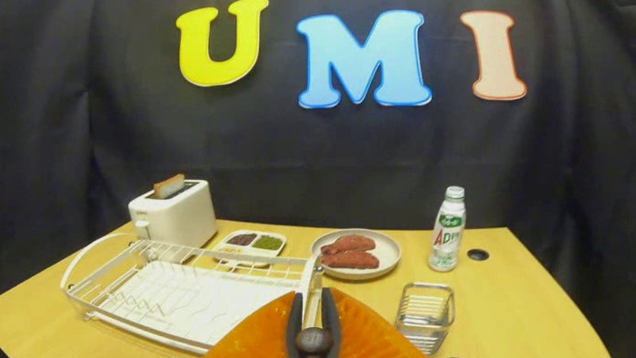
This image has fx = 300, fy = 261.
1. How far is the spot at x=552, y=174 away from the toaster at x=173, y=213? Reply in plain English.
Roughly 101.7 centimeters.
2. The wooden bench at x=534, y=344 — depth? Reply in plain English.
Roughly 28.7 centimeters.
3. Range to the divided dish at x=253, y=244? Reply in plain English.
About 68.5 centimeters from the camera.
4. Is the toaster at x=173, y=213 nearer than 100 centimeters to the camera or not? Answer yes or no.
Yes.
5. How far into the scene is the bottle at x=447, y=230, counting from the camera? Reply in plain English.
It's 53.2 centimeters away.
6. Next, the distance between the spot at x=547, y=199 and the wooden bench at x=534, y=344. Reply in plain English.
About 59.7 centimeters.
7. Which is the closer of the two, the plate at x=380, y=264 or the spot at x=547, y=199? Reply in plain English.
The plate at x=380, y=264 sits closer.
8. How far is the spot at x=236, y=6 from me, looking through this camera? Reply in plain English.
Its depth is about 72.1 centimeters.
